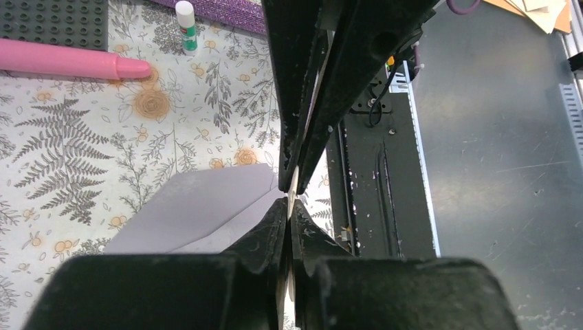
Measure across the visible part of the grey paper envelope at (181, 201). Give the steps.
Physical span ≈ 8.3 cm
Endpoints: (167, 180), (204, 236)
Apparent span = √((204 - 167)² + (236 - 180)²) = 67 px
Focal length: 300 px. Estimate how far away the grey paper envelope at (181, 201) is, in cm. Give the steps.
Depth = focal length × physical span / apparent span = 300 × 8.3 / 67 = 37.2 cm
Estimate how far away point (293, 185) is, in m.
0.131
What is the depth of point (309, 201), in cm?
40.3
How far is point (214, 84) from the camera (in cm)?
40.9
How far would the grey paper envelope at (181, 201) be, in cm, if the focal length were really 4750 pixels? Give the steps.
Depth = focal length × physical span / apparent span = 4750 × 8.3 / 67 = 588.4 cm
